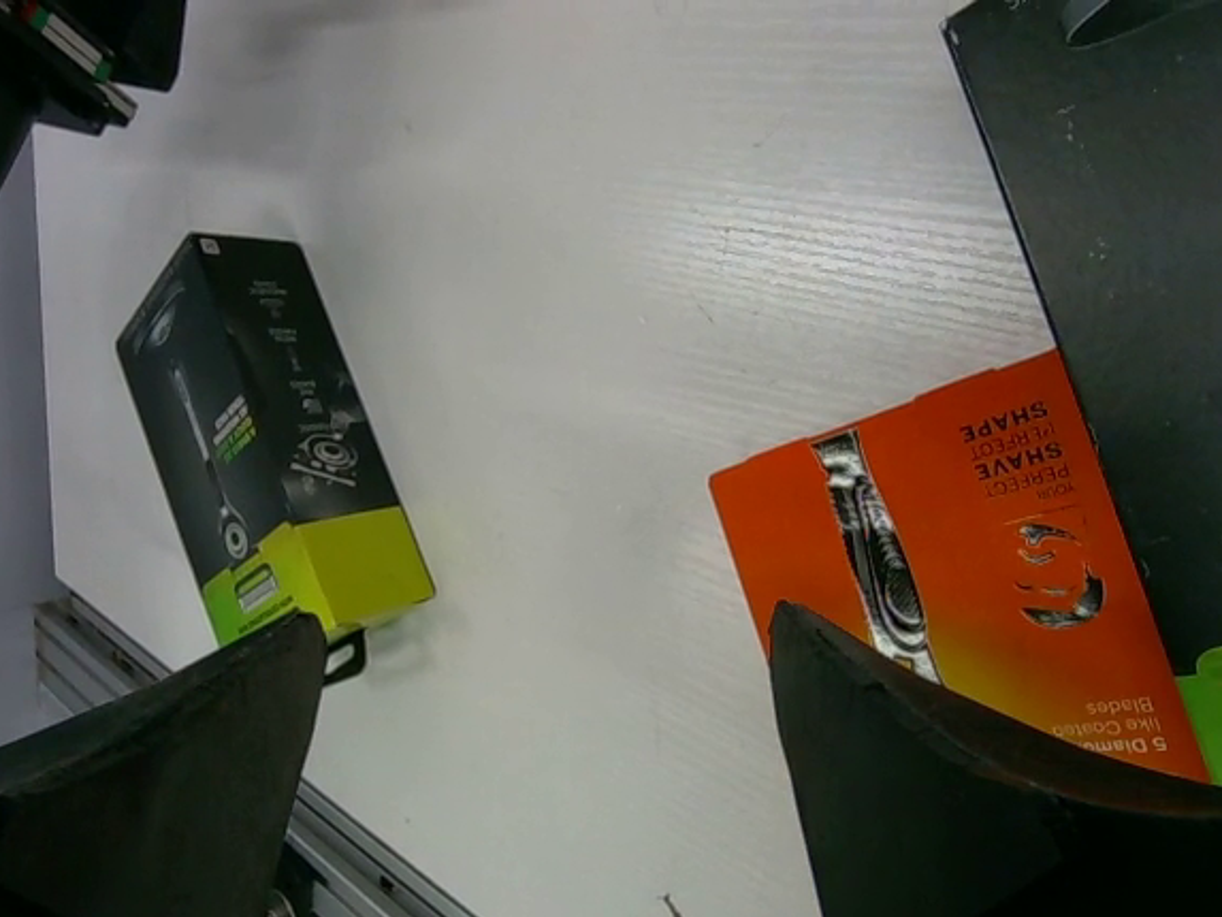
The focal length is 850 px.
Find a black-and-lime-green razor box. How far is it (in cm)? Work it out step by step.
Position in the image: (293, 523)
Opposite edges: (189, 237), (334, 635)
Size in pixels = sqrt((334 - 189)^2 + (635 - 237)^2) = 424 px
Physical size ≈ 17.6 cm
Depth = focal length * physical size / size in pixels = 850 * 17.6 / 424 = 35.3 cm
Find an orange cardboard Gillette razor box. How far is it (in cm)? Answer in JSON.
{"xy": [945, 527], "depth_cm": 20.8}
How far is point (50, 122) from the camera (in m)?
0.30
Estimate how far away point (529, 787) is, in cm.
35.3
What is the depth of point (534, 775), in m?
0.35
